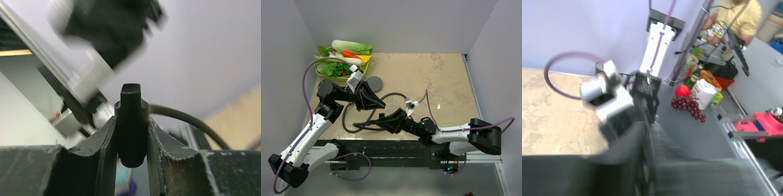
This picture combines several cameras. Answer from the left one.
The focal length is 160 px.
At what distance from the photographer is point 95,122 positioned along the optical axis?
448 mm

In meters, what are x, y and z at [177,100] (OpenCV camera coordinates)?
(0.182, 0.000, 0.674)

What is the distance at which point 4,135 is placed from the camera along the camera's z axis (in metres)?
2.188

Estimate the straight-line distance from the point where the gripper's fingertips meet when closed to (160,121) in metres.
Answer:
0.590

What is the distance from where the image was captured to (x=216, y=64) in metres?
0.605

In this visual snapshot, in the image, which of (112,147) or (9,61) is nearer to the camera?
(112,147)

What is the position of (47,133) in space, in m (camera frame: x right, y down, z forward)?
(-1.395, 0.529, 2.573)

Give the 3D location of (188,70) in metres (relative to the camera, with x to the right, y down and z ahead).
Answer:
(0.214, -0.116, 0.628)

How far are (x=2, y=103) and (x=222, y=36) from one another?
2.993 meters

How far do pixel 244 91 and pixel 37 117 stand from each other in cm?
286.6

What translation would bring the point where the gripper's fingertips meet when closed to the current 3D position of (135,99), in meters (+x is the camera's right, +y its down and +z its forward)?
(0.002, -0.019, -0.043)

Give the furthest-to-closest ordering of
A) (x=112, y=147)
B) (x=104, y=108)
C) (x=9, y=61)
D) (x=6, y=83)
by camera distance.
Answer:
(x=9, y=61), (x=6, y=83), (x=104, y=108), (x=112, y=147)

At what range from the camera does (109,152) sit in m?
0.087

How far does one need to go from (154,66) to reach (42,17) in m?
0.494

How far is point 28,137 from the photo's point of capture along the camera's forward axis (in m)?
2.354

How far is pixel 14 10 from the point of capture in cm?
64.8

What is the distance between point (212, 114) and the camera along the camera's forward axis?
635 millimetres

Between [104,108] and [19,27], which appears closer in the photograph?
[104,108]

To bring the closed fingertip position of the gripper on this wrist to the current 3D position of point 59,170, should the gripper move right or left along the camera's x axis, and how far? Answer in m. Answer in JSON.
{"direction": "left", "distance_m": 0.016}

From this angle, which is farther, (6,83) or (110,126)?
(6,83)

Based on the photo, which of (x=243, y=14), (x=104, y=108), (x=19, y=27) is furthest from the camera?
(x=19, y=27)

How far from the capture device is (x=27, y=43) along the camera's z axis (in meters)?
0.669

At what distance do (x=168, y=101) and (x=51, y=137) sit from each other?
2468mm

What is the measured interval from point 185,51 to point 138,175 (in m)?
0.514

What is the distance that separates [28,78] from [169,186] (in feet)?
11.321

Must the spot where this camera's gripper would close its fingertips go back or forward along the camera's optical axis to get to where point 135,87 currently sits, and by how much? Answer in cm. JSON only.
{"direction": "back", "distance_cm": 3.5}

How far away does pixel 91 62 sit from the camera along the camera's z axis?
0.322 meters
